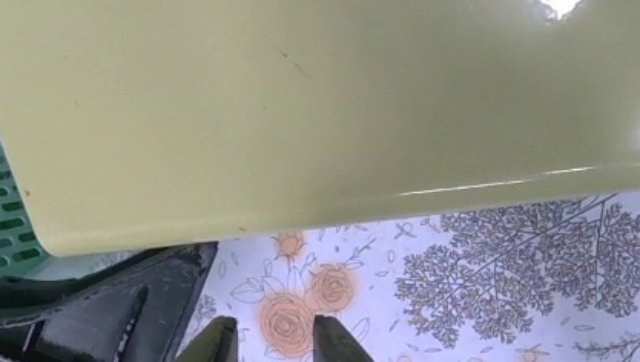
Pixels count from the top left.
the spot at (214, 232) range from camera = 22.3 centimetres
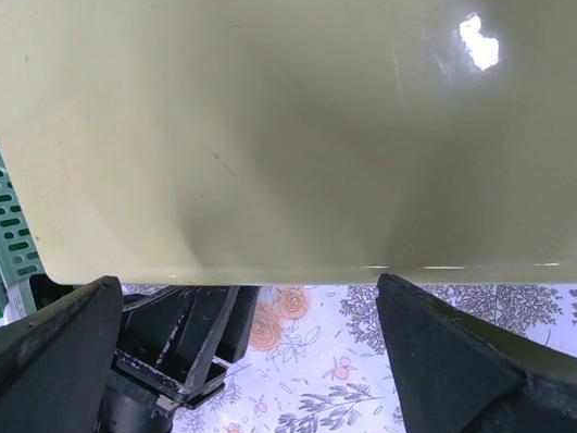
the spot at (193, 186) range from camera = 16.1 centimetres
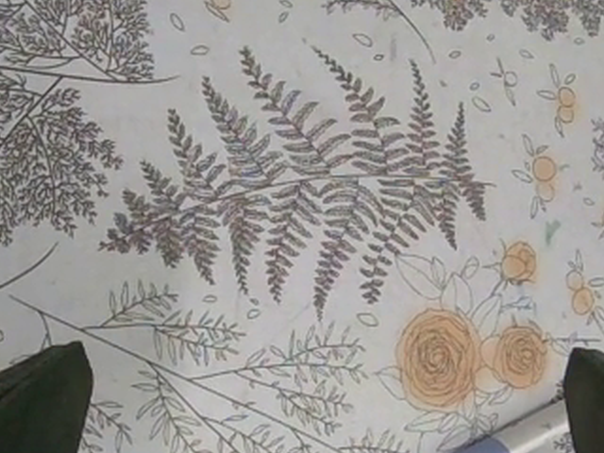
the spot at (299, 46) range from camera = 30.9 centimetres
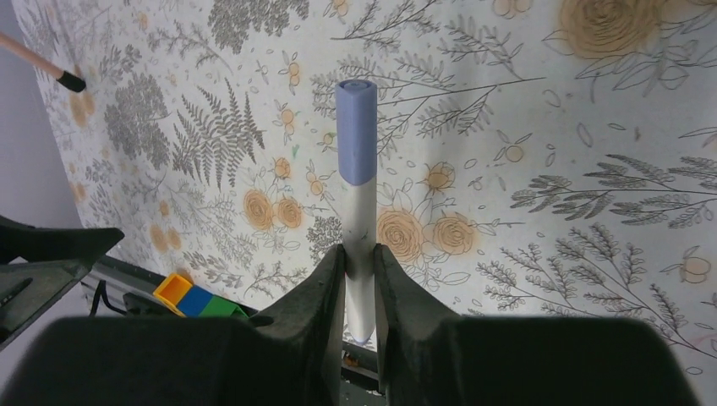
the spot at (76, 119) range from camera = 51.4 centimetres
